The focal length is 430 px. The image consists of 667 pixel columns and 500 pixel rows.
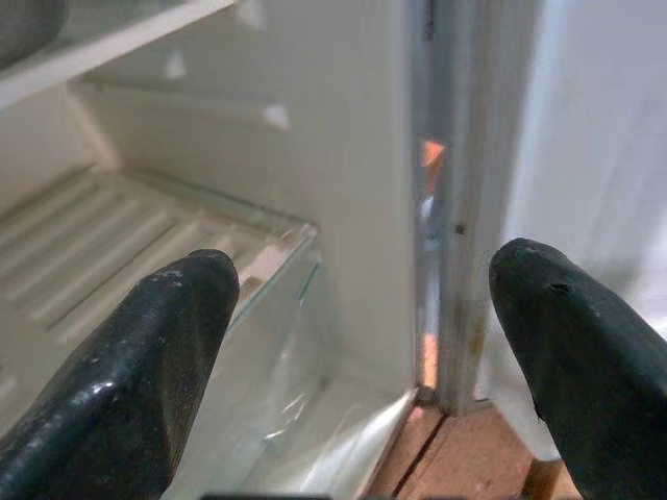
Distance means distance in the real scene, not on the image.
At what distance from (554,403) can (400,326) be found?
1.051ft

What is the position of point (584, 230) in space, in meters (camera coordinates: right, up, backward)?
(0.144, 0.010, -0.245)

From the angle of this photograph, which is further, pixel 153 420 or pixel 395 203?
pixel 395 203

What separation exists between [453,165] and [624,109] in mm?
89

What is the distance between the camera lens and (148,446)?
0.207 ft

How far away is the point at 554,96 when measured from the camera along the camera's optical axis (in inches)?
7.75

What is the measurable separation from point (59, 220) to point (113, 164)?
0.101m

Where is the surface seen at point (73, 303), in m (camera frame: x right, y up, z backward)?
(-0.183, -0.039, -0.298)

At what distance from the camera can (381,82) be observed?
0.777 ft

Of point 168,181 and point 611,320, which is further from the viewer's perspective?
point 168,181

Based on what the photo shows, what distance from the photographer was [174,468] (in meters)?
0.073

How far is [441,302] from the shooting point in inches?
13.72

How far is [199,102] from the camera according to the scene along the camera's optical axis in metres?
0.321

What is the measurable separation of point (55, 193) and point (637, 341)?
0.474m

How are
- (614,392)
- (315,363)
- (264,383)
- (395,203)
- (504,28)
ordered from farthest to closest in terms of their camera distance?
(315,363)
(264,383)
(395,203)
(504,28)
(614,392)

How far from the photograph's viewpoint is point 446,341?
1.257 ft

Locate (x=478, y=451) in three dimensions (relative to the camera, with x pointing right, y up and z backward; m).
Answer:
(0.158, -0.223, -0.465)

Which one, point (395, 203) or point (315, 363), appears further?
point (315, 363)

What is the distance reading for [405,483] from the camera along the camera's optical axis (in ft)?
1.477

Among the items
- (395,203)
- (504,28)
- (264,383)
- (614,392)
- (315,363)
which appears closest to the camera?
(614,392)

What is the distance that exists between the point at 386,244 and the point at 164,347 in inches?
10.65

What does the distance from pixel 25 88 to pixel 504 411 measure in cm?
42.3

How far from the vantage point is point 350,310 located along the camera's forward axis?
41.2cm
